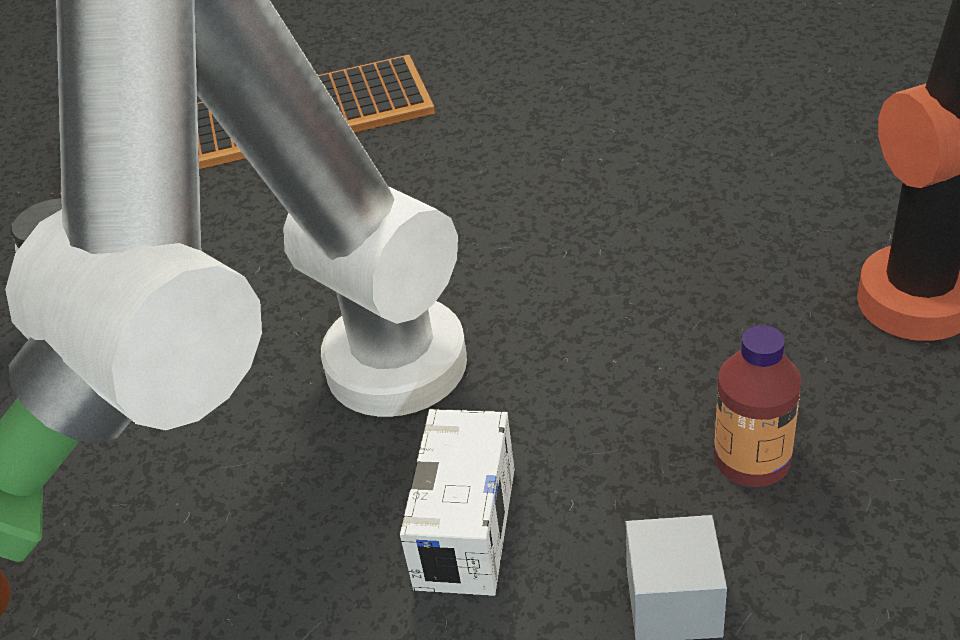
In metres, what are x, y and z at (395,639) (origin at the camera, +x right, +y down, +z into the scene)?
(-0.061, 0.231, 0.815)

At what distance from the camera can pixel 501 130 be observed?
1.292 m

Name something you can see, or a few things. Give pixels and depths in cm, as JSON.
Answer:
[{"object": "bottle", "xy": [757, 410], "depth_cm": 82.5}, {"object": "box", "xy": [459, 502], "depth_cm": 81.3}]

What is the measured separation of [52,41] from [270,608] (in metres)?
1.041

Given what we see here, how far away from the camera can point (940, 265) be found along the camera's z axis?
3.102 feet

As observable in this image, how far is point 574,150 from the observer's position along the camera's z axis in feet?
4.093

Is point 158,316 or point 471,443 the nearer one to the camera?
point 158,316

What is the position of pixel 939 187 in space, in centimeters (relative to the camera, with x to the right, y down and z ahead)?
(36.4, -10.5, 89.4)

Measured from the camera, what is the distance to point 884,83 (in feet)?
4.209

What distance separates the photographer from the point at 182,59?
628 millimetres

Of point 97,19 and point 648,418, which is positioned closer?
point 97,19

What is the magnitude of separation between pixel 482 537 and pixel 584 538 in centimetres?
11.0

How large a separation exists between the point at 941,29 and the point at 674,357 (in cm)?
65.0

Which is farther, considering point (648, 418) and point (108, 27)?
point (648, 418)

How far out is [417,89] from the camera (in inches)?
52.93

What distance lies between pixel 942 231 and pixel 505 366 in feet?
1.254

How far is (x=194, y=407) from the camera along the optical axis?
0.632 meters

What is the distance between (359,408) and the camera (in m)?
0.976
